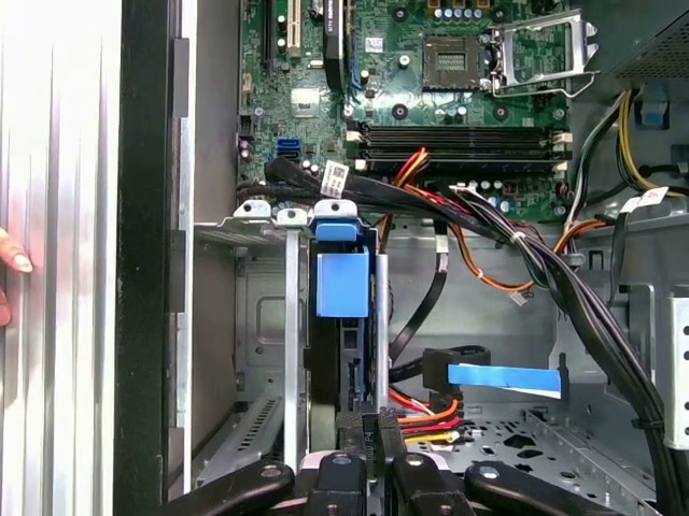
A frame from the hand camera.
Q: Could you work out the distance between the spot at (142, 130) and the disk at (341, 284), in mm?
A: around 96 millimeters
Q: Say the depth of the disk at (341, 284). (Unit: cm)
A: around 17.4 centimeters
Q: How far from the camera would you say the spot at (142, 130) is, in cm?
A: around 16.0 centimeters
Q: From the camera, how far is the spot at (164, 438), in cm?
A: around 15.9 centimeters
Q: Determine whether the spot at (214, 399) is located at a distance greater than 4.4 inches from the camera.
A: yes
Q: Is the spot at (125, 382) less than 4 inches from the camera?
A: no
